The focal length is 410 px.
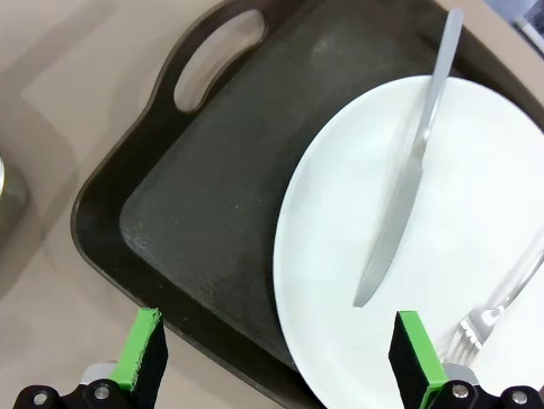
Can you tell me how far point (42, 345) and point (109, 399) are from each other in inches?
7.12

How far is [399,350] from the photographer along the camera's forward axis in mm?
123

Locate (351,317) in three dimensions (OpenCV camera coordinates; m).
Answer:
(0.050, 0.071, 0.246)

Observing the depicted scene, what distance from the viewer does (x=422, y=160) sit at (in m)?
0.267

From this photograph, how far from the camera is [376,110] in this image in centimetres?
25.7

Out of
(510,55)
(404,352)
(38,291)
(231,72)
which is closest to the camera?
(404,352)

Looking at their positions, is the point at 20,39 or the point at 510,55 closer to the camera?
the point at 20,39

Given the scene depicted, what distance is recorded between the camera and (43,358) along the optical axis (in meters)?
0.221

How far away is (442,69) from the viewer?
262 millimetres

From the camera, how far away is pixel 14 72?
0.784 feet

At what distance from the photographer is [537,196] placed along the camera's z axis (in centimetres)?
27.3

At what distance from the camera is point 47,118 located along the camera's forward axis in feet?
0.787

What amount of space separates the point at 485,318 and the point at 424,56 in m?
0.203

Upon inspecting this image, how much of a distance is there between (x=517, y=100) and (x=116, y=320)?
1.101 feet

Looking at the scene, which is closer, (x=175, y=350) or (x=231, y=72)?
(x=175, y=350)

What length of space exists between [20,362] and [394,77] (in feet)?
1.072

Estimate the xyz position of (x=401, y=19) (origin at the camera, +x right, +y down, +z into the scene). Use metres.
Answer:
(0.100, -0.145, 0.286)

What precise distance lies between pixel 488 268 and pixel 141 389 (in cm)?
25.5

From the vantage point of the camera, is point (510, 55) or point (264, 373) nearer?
point (264, 373)

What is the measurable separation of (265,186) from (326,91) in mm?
78

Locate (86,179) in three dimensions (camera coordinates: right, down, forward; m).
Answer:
(-0.117, -0.015, 0.240)

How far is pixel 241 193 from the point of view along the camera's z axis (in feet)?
0.831

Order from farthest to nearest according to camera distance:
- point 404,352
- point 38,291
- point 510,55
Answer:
1. point 510,55
2. point 38,291
3. point 404,352
